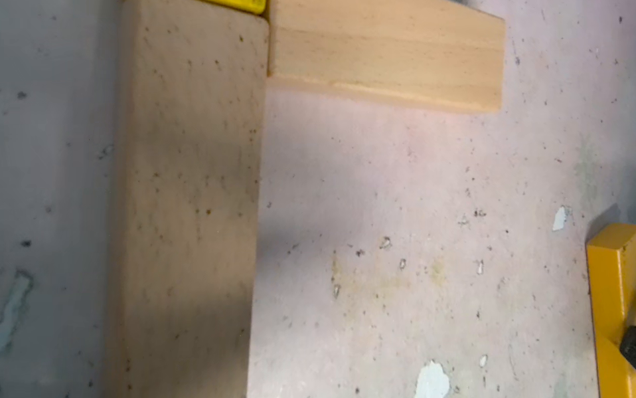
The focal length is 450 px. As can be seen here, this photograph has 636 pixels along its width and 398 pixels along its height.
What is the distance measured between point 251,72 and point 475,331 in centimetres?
13.0

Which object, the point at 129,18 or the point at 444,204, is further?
the point at 444,204

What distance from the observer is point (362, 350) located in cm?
14.3

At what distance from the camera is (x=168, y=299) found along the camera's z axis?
0.301ft

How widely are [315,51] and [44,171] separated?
0.064 metres

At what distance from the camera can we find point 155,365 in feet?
0.302

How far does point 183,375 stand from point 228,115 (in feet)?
0.169

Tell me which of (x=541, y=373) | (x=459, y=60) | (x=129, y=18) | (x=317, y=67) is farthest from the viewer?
(x=541, y=373)

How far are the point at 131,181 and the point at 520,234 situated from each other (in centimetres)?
15.7

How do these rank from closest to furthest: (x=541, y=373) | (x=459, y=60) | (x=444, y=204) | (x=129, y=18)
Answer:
(x=129, y=18)
(x=459, y=60)
(x=444, y=204)
(x=541, y=373)

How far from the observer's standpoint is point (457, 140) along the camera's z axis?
0.159m

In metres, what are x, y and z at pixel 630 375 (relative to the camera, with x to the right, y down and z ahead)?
(0.154, 0.080, 0.227)

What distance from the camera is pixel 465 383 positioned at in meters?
0.175

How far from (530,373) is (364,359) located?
3.99 inches

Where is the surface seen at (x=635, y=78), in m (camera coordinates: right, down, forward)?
(0.170, -0.061, 0.239)

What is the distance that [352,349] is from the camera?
14.0 centimetres

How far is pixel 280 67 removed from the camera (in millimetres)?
102

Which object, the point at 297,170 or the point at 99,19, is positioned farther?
the point at 297,170

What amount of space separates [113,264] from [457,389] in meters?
0.134

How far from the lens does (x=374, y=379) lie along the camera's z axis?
14.7 cm

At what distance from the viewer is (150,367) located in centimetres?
9.1

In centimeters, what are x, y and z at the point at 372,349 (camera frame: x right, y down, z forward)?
(1.7, 4.4, 14.5)

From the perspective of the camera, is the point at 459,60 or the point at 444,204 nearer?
the point at 459,60
